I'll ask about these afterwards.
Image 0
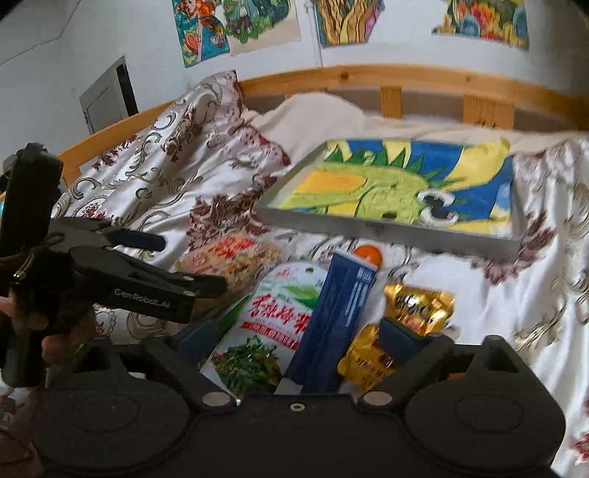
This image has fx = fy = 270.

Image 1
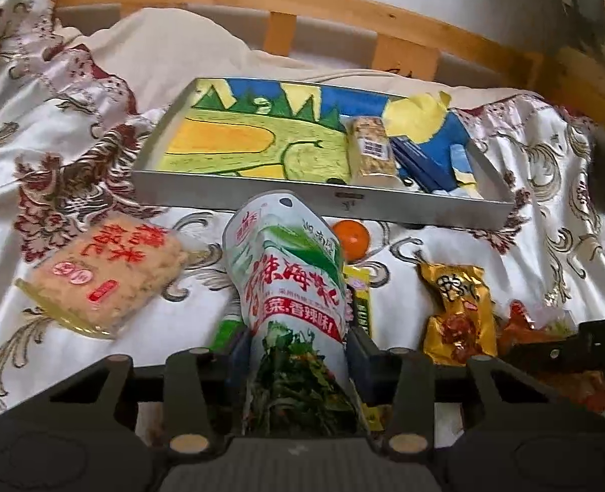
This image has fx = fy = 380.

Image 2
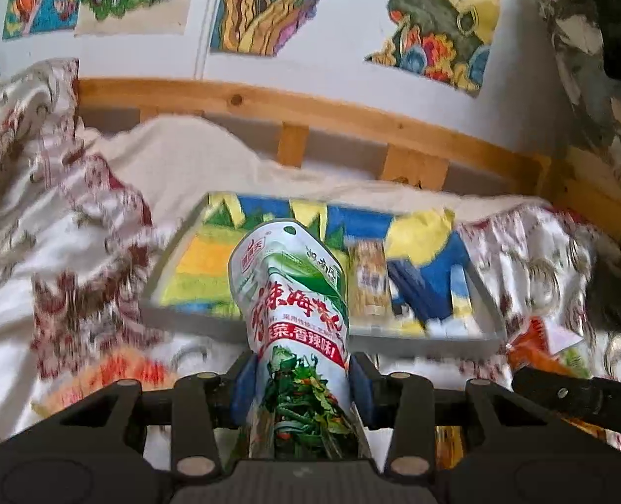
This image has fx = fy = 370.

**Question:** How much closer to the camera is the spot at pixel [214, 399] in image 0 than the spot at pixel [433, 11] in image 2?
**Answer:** 50.1 centimetres

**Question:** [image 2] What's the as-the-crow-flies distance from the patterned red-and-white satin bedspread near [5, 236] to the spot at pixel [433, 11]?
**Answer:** 77.5 centimetres

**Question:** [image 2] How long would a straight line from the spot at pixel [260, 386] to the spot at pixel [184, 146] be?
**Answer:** 49.6 centimetres

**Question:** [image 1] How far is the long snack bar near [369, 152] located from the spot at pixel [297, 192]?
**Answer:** 9.7 centimetres

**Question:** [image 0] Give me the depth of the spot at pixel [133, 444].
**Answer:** 3.5 centimetres

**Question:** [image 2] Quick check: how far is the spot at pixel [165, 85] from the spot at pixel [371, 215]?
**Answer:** 42.3 centimetres

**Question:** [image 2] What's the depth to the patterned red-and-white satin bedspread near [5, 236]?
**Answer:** 32.4 centimetres

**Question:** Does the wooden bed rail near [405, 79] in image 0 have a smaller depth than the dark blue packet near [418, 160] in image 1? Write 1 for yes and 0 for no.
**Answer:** 0

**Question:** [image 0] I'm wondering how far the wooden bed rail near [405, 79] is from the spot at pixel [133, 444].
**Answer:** 65.9 centimetres

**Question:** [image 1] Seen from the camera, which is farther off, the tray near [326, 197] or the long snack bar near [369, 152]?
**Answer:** The long snack bar

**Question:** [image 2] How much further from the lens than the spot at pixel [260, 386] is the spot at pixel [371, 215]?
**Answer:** 39.7 centimetres

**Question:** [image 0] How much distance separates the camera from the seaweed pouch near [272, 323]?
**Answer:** 21.7 centimetres

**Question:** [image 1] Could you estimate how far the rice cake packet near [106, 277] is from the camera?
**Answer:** 19.9 centimetres

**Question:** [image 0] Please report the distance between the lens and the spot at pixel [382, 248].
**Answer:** 30.6 centimetres

